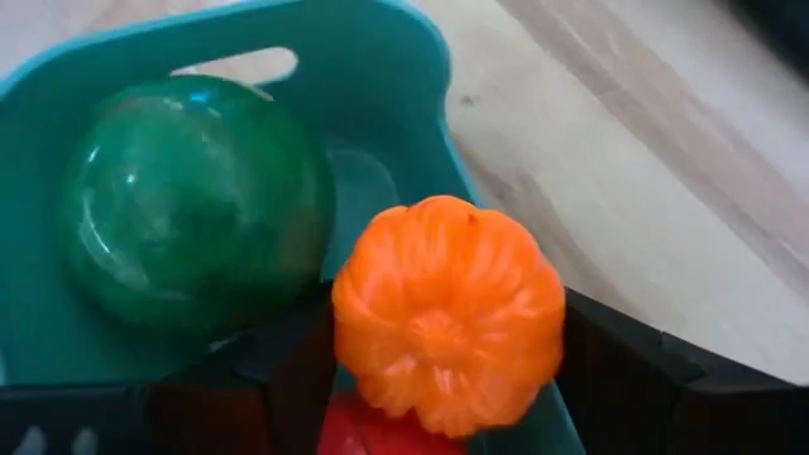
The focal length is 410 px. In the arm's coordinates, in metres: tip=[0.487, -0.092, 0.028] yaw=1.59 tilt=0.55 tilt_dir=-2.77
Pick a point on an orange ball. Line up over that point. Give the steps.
Orange ball: pixel (449, 310)
Spot straight below the gripper: (445, 302)
Gap right in the picture ≈ 0.004 m
Gap up in the picture ≈ -0.001 m
Picture right, in the arm's axes = (cos(yaw), sin(yaw)) = (cos(1.59), sin(1.59)) = (-0.019, 1.000)
Picture up, in the arm's axes = (-sin(yaw), cos(yaw)) = (-1.000, -0.019)
Move = gap right * picture right + gap up * picture up = 0.004 * (-0.019, 1.000) + (-0.001) * (-1.000, -0.019) = (0.001, 0.004) m
New position = tip + move = (0.487, -0.092) + (0.001, 0.004) = (0.488, -0.088) m
Distance to move = sqrt(0.001^2 + 0.004^2) = 0.004 m
Already lined up (within 0.02 m)? 0.004 < 0.02, so yes
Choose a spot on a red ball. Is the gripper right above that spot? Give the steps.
Red ball: pixel (381, 434)
Spot straight below the gripper: (445, 302)
Gap right in the picture ≈ -0.013 m
Gap up in the picture ≈ -0.028 m
Picture right, in the arm's axes = (cos(yaw), sin(yaw)) = (cos(1.59), sin(1.59)) = (-0.019, 1.000)
Picture up, in the arm's axes = (-sin(yaw), cos(yaw)) = (-1.000, -0.019)
Move = gap right * picture right + gap up * picture up = -0.013 * (-0.019, 1.000) + (-0.028) * (-1.000, -0.019) = (0.028, -0.012) m
New position = tip + move = (0.487, -0.092) + (0.028, -0.012) = (0.515, -0.104) m
Distance to move = sqrt(0.028^2 + (-0.012)^2) = 0.030 m
Lined up (within 0.02 m)? 0.030 >= 0.02, so no
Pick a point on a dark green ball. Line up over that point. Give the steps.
Dark green ball: pixel (191, 204)
Spot straight below the gripper: (445, 302)
Gap right in the picture ≈ -0.047 m
Gap up in the picture ≈ 0.021 m
Picture right, in the arm's axes = (cos(yaw), sin(yaw)) = (cos(1.59), sin(1.59)) = (-0.019, 1.000)
Picture up, in the arm's axes = (-sin(yaw), cos(yaw)) = (-1.000, -0.019)
Move = gap right * picture right + gap up * picture up = -0.047 * (-0.019, 1.000) + 0.021 * (-1.000, -0.019) = (-0.020, -0.047) m
New position = tip + move = (0.487, -0.092) + (-0.020, -0.047) = (0.467, -0.139) m
Distance to move = sqrt((-0.020)^2 + (-0.047)^2) = 0.051 m
Already lined up (within 0.02 m)? 0.051 >= 0.02, so no
